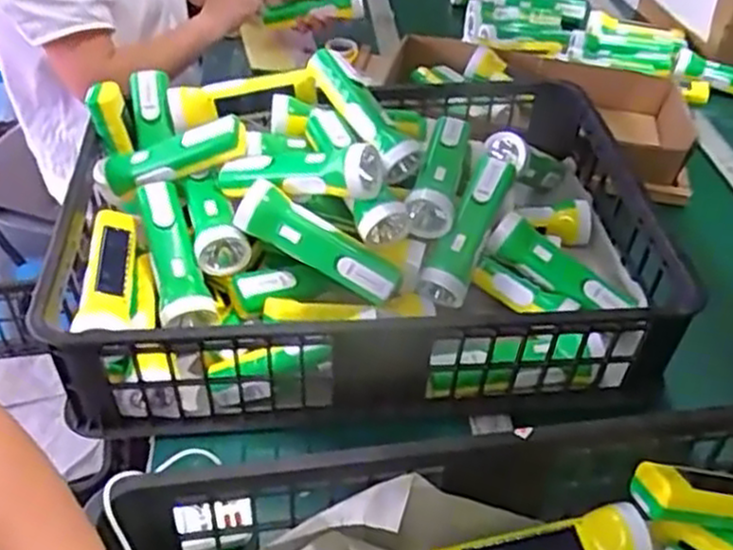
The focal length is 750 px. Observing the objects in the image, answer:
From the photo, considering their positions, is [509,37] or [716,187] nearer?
[716,187]

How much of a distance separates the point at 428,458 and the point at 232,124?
15.95 inches

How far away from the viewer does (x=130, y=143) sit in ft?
2.664

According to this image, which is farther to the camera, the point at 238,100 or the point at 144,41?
the point at 144,41

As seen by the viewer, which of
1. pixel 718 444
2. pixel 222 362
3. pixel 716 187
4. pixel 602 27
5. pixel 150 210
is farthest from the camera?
pixel 602 27

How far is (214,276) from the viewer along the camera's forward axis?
2.504 ft

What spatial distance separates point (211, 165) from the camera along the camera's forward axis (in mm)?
770

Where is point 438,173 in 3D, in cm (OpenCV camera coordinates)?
(7.4, -10.6, 77.8)

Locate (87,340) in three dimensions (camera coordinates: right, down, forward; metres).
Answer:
(-0.227, 0.054, 0.608)

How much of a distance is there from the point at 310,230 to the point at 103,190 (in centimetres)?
24.5

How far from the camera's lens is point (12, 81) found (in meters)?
1.164

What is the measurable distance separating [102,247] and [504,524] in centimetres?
47.2

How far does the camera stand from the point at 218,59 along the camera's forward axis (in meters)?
1.250

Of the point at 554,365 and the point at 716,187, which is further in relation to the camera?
the point at 716,187

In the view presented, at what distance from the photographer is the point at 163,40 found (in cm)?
125.9

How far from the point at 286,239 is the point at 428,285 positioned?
15.1 cm

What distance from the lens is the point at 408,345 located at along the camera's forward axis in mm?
635

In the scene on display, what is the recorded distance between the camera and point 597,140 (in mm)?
930

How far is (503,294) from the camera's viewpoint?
2.550 ft

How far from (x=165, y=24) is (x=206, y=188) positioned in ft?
1.881

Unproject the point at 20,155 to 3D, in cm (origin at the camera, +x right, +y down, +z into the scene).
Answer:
(-62.2, -21.5, 134.5)

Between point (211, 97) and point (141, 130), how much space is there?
8.7cm

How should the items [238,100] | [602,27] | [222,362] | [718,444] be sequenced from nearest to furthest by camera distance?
[718,444], [222,362], [238,100], [602,27]
